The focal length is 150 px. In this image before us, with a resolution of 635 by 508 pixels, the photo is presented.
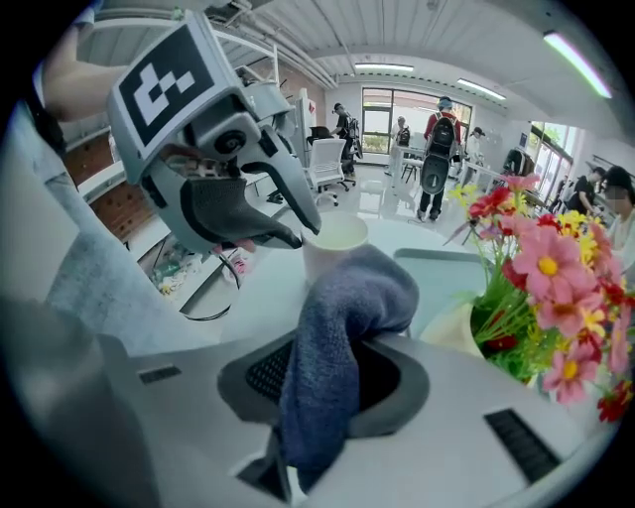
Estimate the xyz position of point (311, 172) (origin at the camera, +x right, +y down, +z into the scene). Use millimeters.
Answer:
(-124, -894, 1557)

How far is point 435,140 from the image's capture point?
117.4cm

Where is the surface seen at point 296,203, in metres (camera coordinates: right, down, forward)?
(-0.023, -0.042, 0.127)

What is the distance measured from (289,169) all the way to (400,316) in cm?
13.8

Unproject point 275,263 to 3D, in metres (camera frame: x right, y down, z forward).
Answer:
(-0.084, 0.020, 0.262)

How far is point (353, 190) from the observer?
2359 mm

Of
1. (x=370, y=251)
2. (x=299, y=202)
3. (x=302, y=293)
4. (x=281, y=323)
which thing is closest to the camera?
(x=370, y=251)

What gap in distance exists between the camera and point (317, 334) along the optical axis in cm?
7.0

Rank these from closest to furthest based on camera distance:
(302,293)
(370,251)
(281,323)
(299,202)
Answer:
1. (370,251)
2. (299,202)
3. (281,323)
4. (302,293)

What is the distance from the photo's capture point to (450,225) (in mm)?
1529

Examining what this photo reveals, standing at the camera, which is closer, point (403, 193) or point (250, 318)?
point (250, 318)

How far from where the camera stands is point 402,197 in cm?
214.1

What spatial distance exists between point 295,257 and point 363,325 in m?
0.210

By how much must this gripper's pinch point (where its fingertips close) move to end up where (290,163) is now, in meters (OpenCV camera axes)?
(-0.019, -0.125, 0.003)

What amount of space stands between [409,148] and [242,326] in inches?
107.11

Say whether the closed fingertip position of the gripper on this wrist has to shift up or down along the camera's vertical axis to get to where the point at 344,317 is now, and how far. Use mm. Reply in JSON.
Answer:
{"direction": "up", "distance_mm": 18}

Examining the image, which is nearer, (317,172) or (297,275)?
(297,275)

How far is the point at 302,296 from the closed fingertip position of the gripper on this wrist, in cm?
10.7

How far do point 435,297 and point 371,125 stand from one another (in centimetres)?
496.2

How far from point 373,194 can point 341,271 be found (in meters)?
2.444

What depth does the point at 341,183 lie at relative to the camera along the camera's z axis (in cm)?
241.5

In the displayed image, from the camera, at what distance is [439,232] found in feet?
4.706

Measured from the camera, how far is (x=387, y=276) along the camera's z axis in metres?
0.097

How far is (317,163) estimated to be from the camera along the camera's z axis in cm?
153.2

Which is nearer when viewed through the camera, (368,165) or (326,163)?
(326,163)

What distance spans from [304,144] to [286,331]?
8.010 feet

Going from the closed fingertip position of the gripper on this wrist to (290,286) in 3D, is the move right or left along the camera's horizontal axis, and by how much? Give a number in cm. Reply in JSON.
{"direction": "left", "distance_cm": 4.2}
